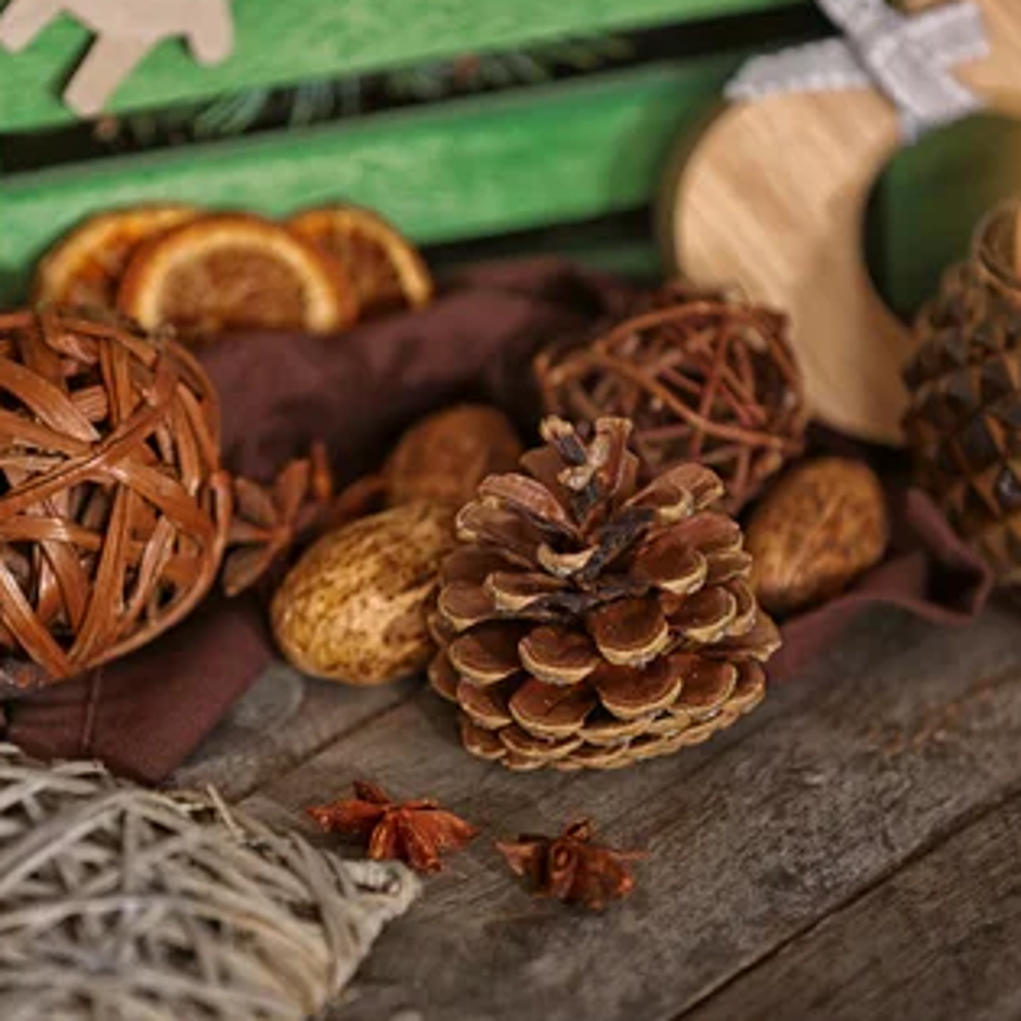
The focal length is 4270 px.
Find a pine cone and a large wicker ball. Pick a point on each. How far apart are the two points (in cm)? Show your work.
Pine cone: pixel (598, 610), depth ≈ 80.1 cm
Large wicker ball: pixel (43, 484), depth ≈ 80.2 cm
Gap across the image ≈ 10.7 cm
Depth gap = 80.2 - 80.1 = 0.1 cm
Distance = √(gap across the image² + depth gap²) = √(10.7² + 0.1²) = 10.7 cm
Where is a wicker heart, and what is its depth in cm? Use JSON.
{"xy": [98, 912], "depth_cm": 74.1}
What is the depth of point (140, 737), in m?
0.825
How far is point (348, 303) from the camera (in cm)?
90.8
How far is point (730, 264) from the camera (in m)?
0.922
